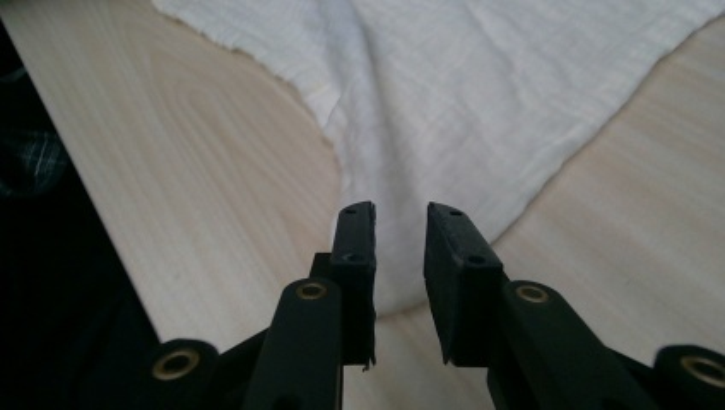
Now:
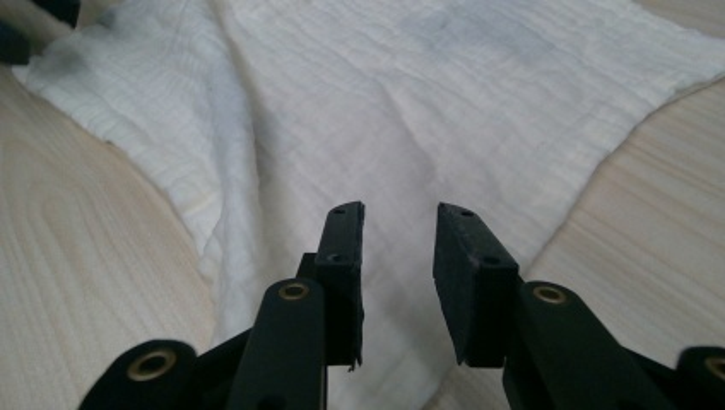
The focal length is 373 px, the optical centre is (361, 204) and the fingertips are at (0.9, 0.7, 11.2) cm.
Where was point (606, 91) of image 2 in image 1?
[668, 4]
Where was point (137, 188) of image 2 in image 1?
[263, 84]
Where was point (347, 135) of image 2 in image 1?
[436, 41]
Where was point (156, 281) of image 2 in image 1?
[288, 147]
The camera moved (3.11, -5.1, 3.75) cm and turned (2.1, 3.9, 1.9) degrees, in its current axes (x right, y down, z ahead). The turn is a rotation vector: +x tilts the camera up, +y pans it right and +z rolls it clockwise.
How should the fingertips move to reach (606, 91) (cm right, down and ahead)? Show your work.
Same point in image 1: (668, 4)
Lens distortion: small
Corrected for the turn = (668, 4) rotated by (-2.1, -3.9, -1.9) degrees = (617, 22)
Parallax in y = 22 − 91 = -69 px
Pixels from centre = 22 − 204 = -182 px
Depth = (focal length × move down − pixels from centre × move ahead) / parallax = (373 × (-5.1) − (-182) × 3.75) / (-69) = (-1902.3 − (-682.5)) / (-69) = -1219.8 / (-69) = 17.7 cm
Right of the camera = (x − centre x) × depth / focal length = (606 − 361) × 17.7 / 373 = 11.6 cm
Down from the camera = (y − centre y) × depth / focal length = (91 − 204) × 17.7 / 373 = -5.4 cm
From the fingertips = (right, down, depth) − fingertips = (11.6, -5.4, 17.7) − (0.9, 0.7, 11.2) = (10.7, -6.1, 6.5) cm
Between the fingers? no
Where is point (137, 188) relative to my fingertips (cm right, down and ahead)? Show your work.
Same point in image 1: (263, 84)
Lens distortion: small
Corrected for the turn = (263, 84) rotated by (-2.1, -3.9, -1.9) degrees = (233, 100)
Parallax in x = 233 − 137 = 96 px
Pixels from centre = 233 − 361 = -128 px
Depth = (focal length × move right − pixels from centre × move ahead) / parallax = (373 × 3.11 − (-128) × 3.75) / 96 = (1160.03 − (-480)) / 96 = 1640.03 / 96 = 17.1 cm
Right of the camera = (x − centre x) × depth / focal length = (137 − 361) × 17.1 / 373 = -10.3 cm
Down from the camera = (y − centre y) × depth / focal length = (188 − 204) × 17.1 / 373 = -0.7 cm
From the fingertips = (right, down, depth) − fingertips = (-10.3, -0.7, 17.1) − (0.9, 0.7, 11.2) = (-11.2, -1.4, 5.9) cm
Between the fingers? no
